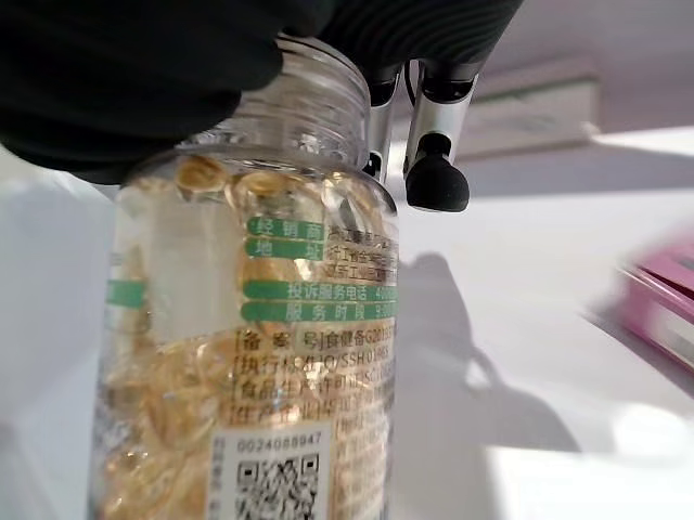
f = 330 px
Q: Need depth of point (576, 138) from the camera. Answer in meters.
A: 0.216
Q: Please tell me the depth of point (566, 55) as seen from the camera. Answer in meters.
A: 0.256
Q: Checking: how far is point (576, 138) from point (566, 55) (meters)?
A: 0.090
